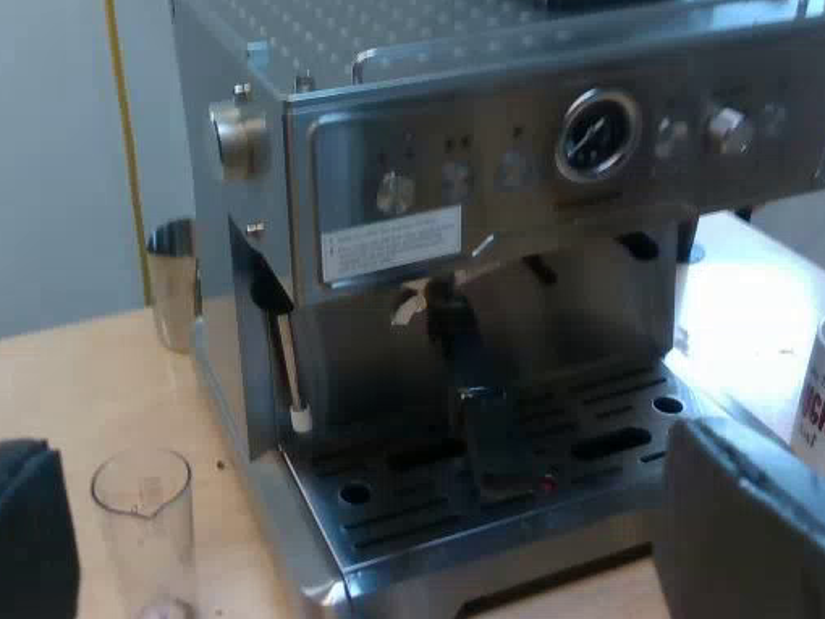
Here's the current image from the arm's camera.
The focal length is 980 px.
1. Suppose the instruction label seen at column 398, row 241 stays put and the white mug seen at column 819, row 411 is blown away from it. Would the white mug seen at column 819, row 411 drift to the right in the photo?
yes
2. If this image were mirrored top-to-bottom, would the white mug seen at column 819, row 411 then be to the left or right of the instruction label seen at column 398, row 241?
right
